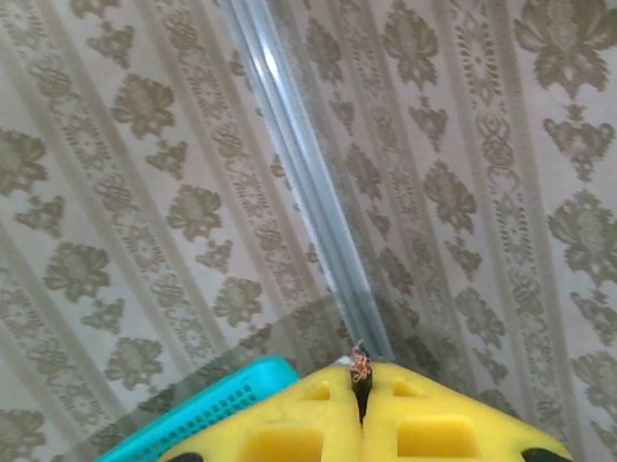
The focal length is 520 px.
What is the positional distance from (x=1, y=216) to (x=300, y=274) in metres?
0.354

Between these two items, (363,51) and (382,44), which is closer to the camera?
(382,44)

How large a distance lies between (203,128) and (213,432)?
0.565m

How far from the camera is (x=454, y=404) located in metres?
0.076

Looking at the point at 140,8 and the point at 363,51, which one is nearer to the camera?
the point at 363,51

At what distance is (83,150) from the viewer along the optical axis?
0.560 m

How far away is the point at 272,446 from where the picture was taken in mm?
75

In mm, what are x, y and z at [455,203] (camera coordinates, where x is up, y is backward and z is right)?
(24, -435, 128)

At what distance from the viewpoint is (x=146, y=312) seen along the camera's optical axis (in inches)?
25.09

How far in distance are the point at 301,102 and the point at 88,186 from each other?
254mm

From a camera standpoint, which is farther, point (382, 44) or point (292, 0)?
point (292, 0)

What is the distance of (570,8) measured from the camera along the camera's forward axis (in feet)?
0.830

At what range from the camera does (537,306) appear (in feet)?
1.326

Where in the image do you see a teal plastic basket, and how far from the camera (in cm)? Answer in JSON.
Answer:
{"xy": [179, 423], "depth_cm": 61.8}

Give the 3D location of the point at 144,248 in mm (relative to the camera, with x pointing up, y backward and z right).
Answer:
(-19, -615, -189)

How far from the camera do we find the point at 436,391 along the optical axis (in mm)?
80

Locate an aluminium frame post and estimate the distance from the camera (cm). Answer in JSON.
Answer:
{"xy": [284, 133], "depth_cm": 63.0}

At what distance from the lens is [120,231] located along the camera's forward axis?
0.599 metres

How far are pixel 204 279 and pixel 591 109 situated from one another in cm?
49.8
